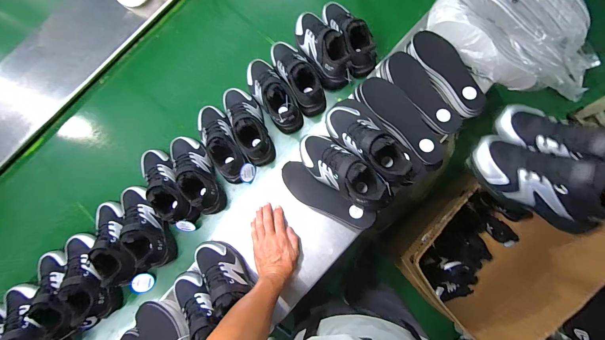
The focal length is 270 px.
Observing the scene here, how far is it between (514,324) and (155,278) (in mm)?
1083

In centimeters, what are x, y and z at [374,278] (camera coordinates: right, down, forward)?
(31.4, 47.5, 117.9)

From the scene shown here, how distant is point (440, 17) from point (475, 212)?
35.76 inches

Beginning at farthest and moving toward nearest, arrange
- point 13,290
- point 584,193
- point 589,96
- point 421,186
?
point 589,96, point 421,186, point 13,290, point 584,193

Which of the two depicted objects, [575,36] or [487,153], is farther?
[575,36]

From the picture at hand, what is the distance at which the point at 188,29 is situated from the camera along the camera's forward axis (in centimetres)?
76.3

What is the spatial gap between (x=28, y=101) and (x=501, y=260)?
69.64 inches

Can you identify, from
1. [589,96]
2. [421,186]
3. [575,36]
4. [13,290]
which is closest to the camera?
[575,36]

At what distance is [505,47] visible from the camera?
1.890 feet

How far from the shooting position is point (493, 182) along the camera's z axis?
15.97 inches

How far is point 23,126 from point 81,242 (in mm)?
437

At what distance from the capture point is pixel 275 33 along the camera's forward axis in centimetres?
73.1

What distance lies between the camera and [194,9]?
77.5 cm

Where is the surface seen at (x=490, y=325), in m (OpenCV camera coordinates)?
(0.635, 0.526, 0.910)

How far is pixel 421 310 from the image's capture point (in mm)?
1149

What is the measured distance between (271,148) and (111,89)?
1.607ft

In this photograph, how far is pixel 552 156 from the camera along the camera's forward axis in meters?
0.38

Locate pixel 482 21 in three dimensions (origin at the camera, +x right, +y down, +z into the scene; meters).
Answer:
(0.384, -0.317, 0.574)

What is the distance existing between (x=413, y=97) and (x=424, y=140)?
0.349 ft

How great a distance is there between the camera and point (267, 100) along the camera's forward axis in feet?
2.06

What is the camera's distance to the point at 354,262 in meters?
1.16

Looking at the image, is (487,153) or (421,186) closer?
(487,153)
